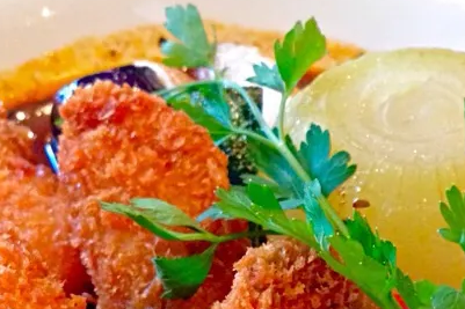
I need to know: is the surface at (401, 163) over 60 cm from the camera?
no

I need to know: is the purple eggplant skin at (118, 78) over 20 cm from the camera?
yes

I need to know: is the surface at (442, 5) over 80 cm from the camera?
no

